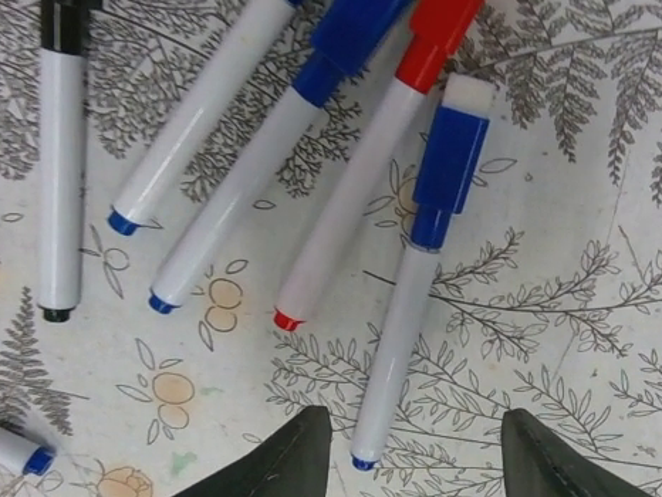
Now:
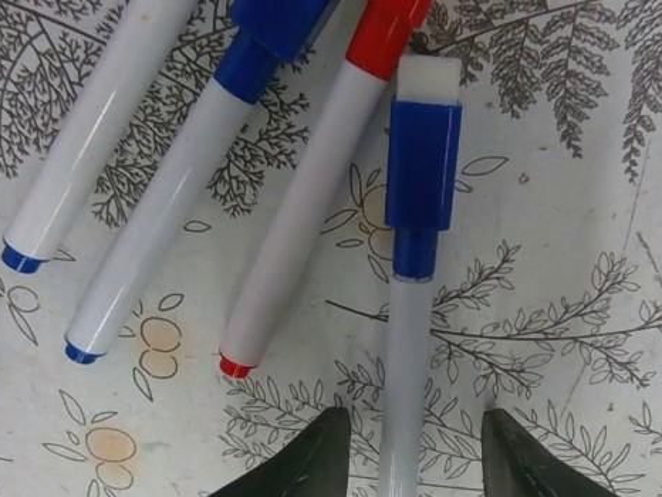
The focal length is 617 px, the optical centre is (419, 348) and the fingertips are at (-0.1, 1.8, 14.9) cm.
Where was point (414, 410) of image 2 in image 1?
[430, 368]
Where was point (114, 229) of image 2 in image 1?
[197, 204]
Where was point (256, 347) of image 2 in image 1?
[304, 307]
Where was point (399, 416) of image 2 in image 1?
[417, 372]
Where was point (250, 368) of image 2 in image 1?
[298, 323]
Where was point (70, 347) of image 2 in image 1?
[154, 298]
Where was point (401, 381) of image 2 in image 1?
[418, 340]
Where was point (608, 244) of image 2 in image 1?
[595, 234]
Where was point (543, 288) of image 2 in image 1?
[541, 268]
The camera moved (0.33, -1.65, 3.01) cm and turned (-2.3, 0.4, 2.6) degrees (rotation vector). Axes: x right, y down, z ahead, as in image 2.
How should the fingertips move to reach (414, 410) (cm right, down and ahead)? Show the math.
Match in image 1: (430, 368)
Lens distortion: small
With the camera's turn undone = (430, 368) rotated by (2.3, -0.4, -2.6) degrees = (426, 343)
Disparity in y = 343 - 410 = -67 px
Pixels from centre = 343 - 348 = -5 px
Depth = (focal length · move down - pixels from centre · move ahead) / disparity = (617 · (-1.65) - (-5) · 3.01) / (-67) = (-1018.05 - (-15.05)) / (-67) = -1003 / (-67) = 15.0 cm
Right of the camera = (x - centre x) · depth / focal length = (414 - 419) · 15.0 / 617 = -0.1 cm
Down from the camera = (y - centre y) · depth / focal length = (410 - 348) · 15.0 / 617 = 1.5 cm
From the fingertips = (right, down, depth) - fingertips = (-0.1, 1.5, 15.0) - (-0.1, 1.8, 14.9) = (0.0, -0.3, 0.1) cm
Is that point where the fingertips would close? yes
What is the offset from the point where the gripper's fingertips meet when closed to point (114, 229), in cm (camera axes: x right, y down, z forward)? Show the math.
Match in image 1: (197, 204)
Lens distortion: small
With the camera's turn undone = (197, 204) rotated by (2.3, -0.4, -2.6) degrees = (183, 188)
Disparity in x = 183 - 114 = 69 px
Pixels from centre = 183 - 419 = -236 px
Depth = (focal length · move right - pixels from centre · move ahead) / disparity = (617 · 0.33 - (-236) · 3.01) / 69 = (203.61 - (-710.36)) / 69 = 913.97 / 69 = 13.2 cm
Right of the camera = (x - centre x) · depth / focal length = (114 - 419) · 13.2 / 617 = -6.5 cm
Down from the camera = (y - centre y) · depth / focal length = (229 - 348) · 13.2 / 617 = -2.5 cm
From the fingertips = (right, down, depth) - fingertips = (-6.5, -2.5, 13.2) - (-0.1, 1.8, 14.9) = (-6.4, -4.3, -1.7) cm
Is that point where the fingertips would close? no
